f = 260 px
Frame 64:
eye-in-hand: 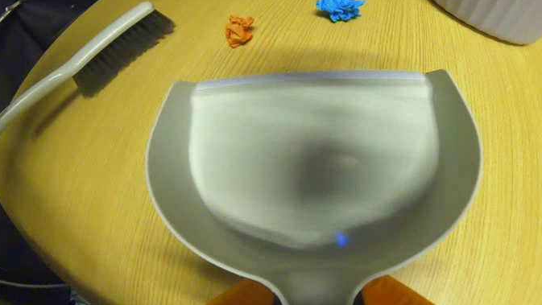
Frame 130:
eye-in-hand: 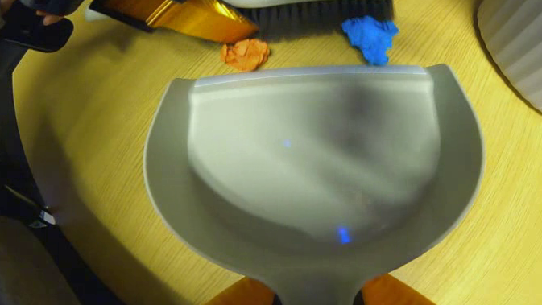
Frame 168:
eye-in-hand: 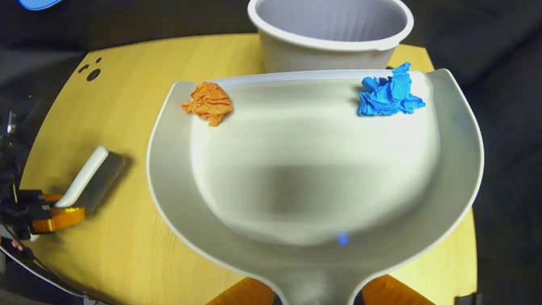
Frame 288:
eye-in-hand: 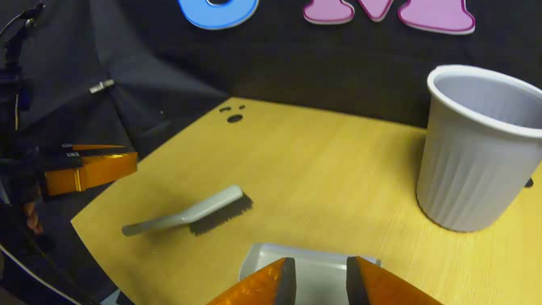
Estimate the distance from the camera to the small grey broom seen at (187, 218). About 0.450m.
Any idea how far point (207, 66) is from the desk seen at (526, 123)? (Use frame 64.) Roughly 0.321m in a straight line.
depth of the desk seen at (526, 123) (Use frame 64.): The camera is 0.149m from the desk seen at (526, 123).
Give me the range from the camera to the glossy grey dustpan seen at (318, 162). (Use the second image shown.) About 0.172m from the camera.
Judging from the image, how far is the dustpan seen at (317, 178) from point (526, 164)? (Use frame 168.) Estimated: 0.570m.
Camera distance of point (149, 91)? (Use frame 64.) About 0.248m from the camera.
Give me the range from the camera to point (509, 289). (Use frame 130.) That's 0.123m.
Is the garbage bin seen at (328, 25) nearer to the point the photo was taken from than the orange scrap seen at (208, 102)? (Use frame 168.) No
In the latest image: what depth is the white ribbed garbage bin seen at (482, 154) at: The camera is 0.230m from the white ribbed garbage bin seen at (482, 154).
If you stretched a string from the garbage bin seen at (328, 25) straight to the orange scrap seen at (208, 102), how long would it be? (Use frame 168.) About 0.374m, straight-line.
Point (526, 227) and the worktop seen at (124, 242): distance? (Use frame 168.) Straight line: 0.849m.
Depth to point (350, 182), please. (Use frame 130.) Roughly 0.163m from the viewpoint.
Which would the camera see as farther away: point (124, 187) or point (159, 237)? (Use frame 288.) I think point (124, 187).
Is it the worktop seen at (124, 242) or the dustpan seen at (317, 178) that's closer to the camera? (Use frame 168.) The dustpan is in front.
